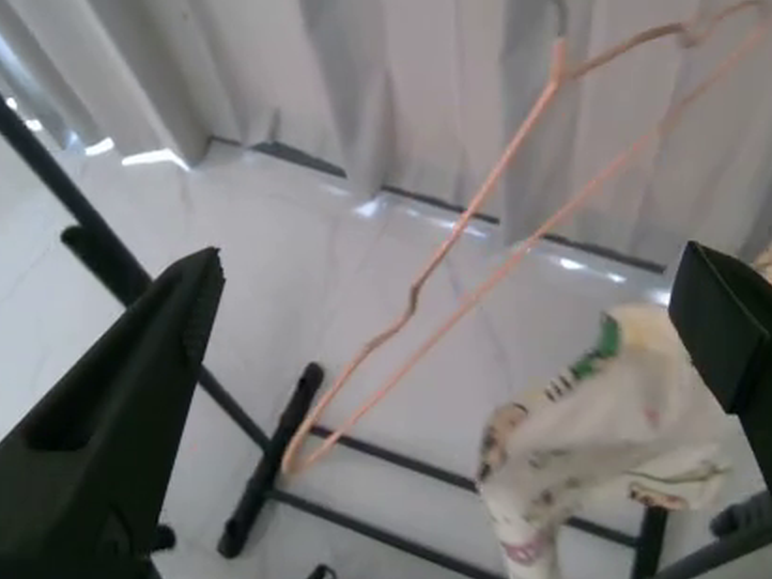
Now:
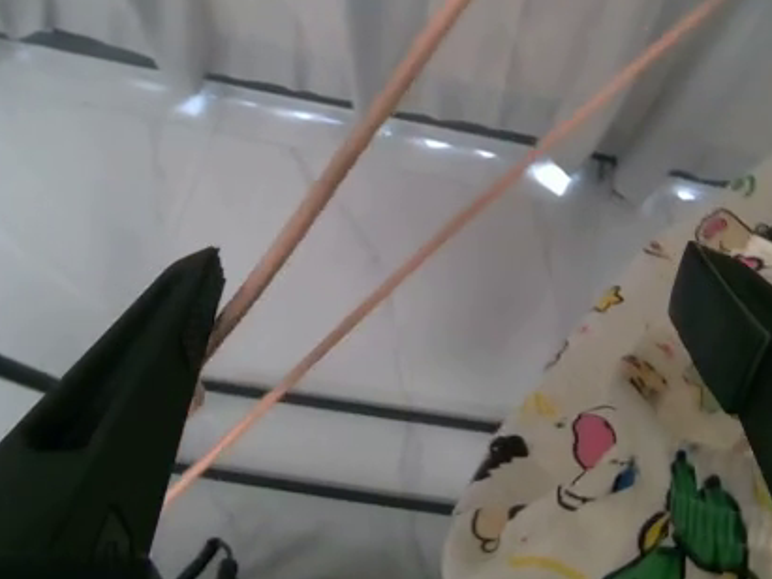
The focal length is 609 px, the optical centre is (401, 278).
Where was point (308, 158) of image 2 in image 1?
[456, 264]
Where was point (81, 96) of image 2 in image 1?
[284, 194]
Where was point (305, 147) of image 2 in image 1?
[454, 254]
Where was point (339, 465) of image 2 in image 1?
[441, 534]
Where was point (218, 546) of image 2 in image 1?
[326, 572]
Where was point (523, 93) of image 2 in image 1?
[654, 226]
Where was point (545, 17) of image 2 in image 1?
[677, 163]
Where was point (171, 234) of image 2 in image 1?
[333, 309]
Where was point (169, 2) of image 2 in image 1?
[366, 129]
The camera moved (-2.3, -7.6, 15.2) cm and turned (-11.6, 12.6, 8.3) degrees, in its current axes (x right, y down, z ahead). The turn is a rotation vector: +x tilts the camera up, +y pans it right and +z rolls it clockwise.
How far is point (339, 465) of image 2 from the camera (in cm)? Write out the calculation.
Match in image 1: (441, 534)
Lens distortion: small
With the camera's turn undone = (441, 534) rotated by (11.6, -12.6, -8.3) degrees = (334, 401)
Shift in y = 401 - 465 = -64 px
Pixels from centre = 401 - 278 = 123 px
Depth = (focal length × move down - pixels from centre × move ahead) / shift = (609 × (-7.6) - 123 × 15.2) / (-64) = (-4628.4 - 1869.6) / (-64) = -6498 / (-64) = 101.5 cm
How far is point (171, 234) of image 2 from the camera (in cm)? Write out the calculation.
Match in image 1: (333, 309)
Lens distortion: small
With the camera's turn undone = (333, 309) rotated by (11.6, -12.6, -8.3) degrees = (187, 204)
Shift in y = 204 - 234 = -30 px
Pixels from centre = 204 - 278 = -74 px
Depth = (focal length × move down - pixels from centre × move ahead) / shift = (609 × (-7.6) - (-74) × 15.2) / (-30) = (-4628.4 - (-1124.8)) / (-30) = -3503.6 / (-30) = 116.8 cm
